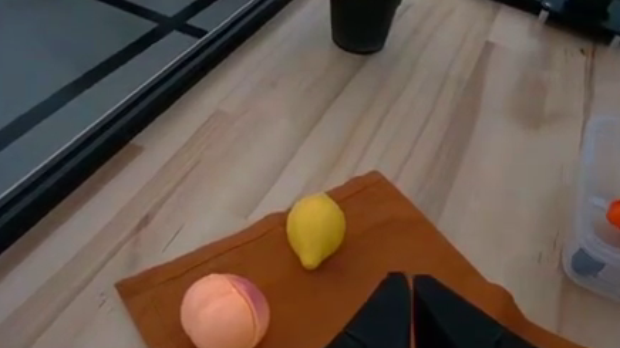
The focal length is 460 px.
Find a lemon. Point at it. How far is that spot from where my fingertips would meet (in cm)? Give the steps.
Where the fingertips would meet: at (412, 301), depth ≈ 11.0 cm
Lemon: at (314, 227), depth ≈ 33.0 cm
Ahead = object depth - fingertip depth = 33.0 - 11.0 = 22.0 cm
Right of the fingertips ≈ -4.9 cm
Down from the fingertips ≈ -1.4 cm
Total distance = √(ahead² + right² + down²) = √(22.0² + (-4.9)² + (-1.4)²) = 22.6 cm
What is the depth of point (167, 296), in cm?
31.5
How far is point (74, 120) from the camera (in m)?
1.577
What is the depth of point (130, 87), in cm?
172.3
